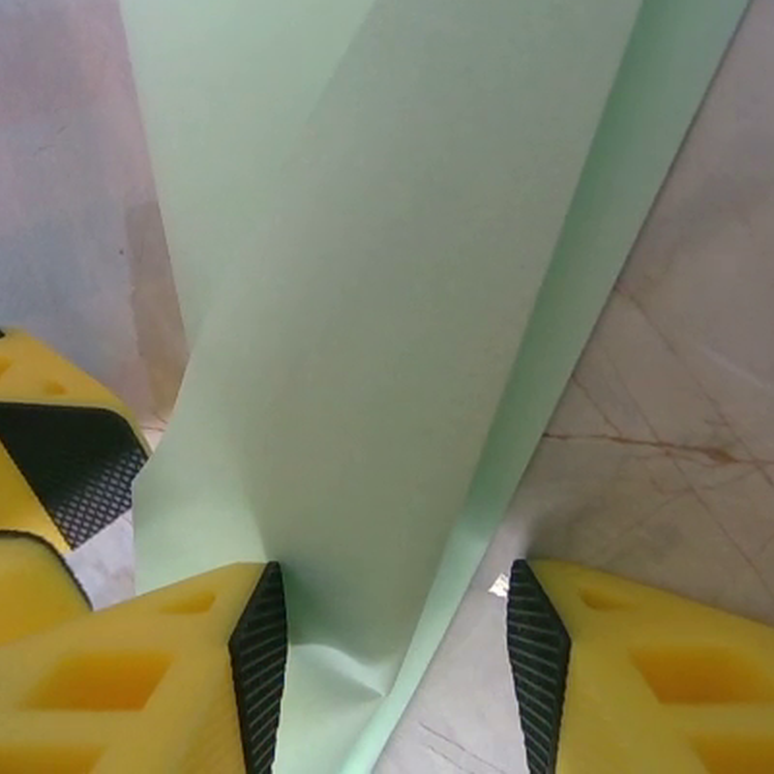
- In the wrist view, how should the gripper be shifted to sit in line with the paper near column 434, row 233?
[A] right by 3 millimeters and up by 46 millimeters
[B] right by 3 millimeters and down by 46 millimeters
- A
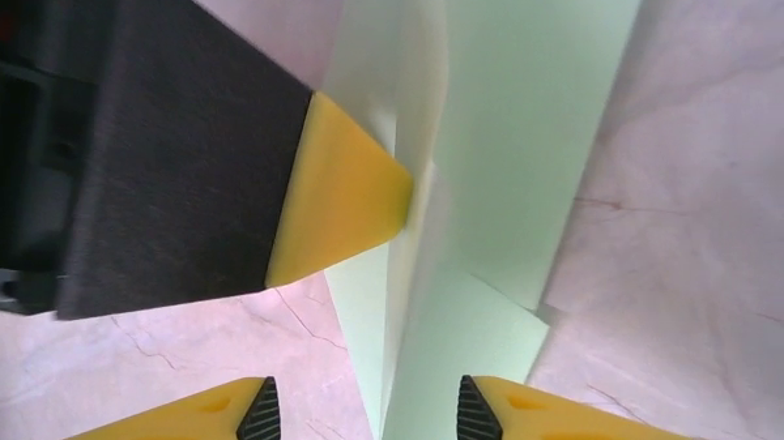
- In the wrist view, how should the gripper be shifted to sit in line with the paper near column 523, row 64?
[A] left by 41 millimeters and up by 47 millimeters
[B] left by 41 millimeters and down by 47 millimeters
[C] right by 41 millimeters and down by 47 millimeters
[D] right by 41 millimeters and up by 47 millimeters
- D
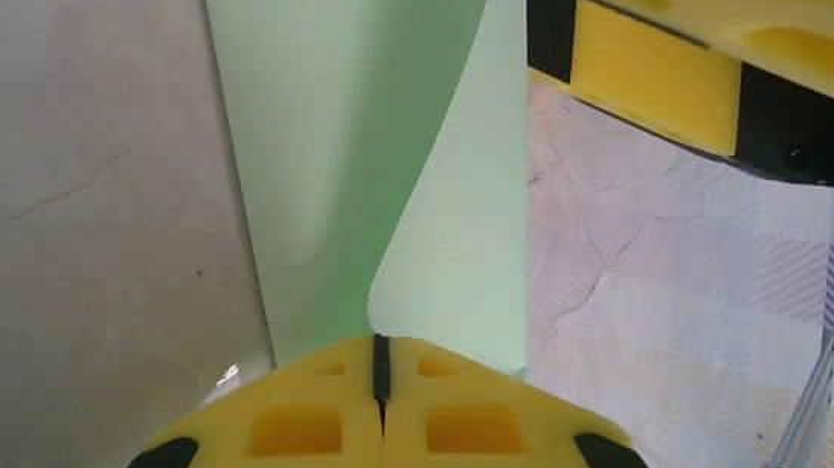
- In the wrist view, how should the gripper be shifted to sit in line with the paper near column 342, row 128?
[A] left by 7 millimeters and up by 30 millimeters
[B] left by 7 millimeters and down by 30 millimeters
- A
